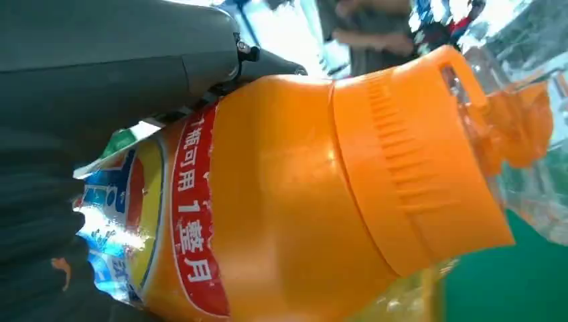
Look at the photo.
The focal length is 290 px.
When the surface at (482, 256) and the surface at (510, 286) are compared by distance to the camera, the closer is the surface at (510, 286).
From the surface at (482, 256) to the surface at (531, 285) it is 5.5 cm.
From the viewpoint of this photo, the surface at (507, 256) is 28.5 cm away.
